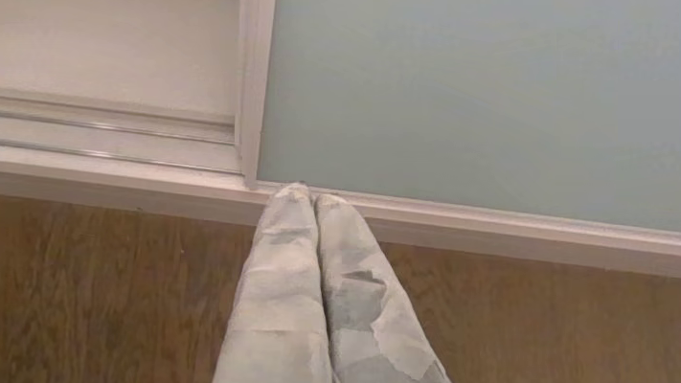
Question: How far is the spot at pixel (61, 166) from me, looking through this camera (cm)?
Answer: 70.0

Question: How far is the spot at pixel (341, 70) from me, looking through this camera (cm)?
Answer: 55.2

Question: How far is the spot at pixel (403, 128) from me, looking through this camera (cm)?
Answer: 62.2

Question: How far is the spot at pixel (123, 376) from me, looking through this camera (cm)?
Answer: 65.3

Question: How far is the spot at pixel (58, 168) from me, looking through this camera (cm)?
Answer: 69.9

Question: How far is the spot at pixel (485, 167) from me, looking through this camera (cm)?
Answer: 67.5

